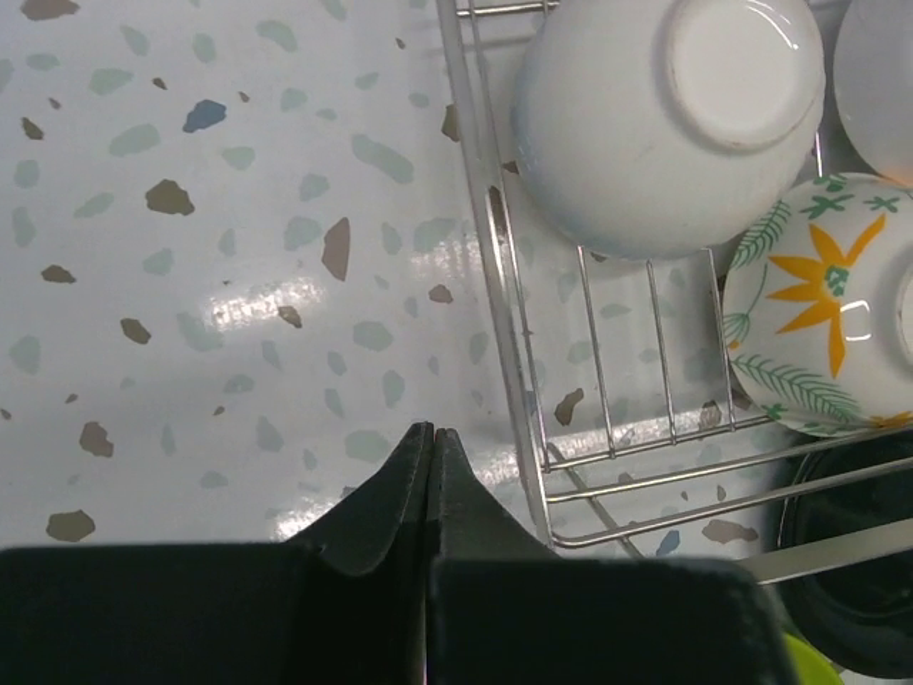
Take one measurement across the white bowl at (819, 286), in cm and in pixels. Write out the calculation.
Real span ≈ 11.6 cm
Opposite edges: (818, 179), (818, 434)
Apparent span = 434 − 179 = 255 px
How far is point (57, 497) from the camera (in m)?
0.238
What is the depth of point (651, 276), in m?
0.269
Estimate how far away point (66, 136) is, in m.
0.230
